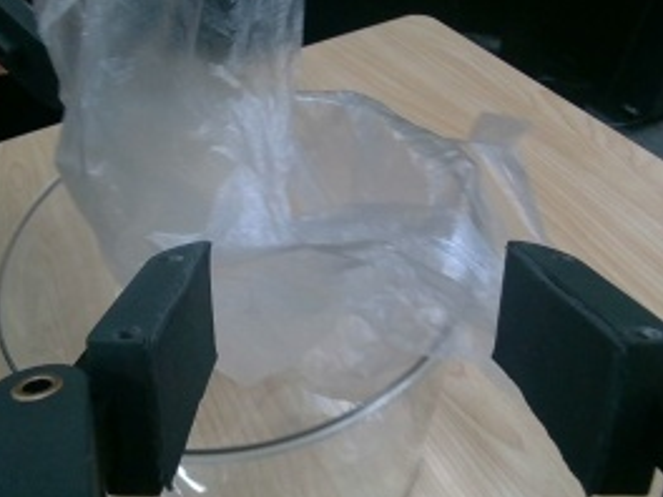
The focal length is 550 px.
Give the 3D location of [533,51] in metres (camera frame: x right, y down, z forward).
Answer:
(0.527, -0.516, 1.441)

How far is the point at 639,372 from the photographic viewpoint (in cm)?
6.9

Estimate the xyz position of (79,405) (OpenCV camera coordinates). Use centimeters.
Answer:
(-2.8, 1.8, 6.0)

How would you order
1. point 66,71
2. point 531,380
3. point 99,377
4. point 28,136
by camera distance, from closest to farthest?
point 99,377 < point 531,380 < point 66,71 < point 28,136

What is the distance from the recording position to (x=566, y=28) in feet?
4.422

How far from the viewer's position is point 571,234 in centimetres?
38.6

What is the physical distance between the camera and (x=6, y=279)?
0.578 ft

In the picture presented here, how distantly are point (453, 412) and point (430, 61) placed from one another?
388 millimetres

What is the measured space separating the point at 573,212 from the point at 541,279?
0.347 metres

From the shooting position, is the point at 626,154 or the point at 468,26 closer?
the point at 626,154

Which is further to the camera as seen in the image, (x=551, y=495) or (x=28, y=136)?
(x=28, y=136)

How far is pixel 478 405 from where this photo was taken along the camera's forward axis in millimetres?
304

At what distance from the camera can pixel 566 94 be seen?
4.766ft

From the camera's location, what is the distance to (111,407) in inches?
2.72

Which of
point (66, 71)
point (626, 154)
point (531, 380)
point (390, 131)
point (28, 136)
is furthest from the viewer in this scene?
point (28, 136)

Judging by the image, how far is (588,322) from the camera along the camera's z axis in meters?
0.075

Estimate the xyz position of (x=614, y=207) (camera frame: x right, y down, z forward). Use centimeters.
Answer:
(20.5, -3.0, 40.3)

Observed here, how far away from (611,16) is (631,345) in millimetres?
1439

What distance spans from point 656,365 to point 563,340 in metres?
0.014

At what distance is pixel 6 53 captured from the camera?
182mm

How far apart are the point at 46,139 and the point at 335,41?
32.1 cm

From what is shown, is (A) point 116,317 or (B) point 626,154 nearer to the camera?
(A) point 116,317

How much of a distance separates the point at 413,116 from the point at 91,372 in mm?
464
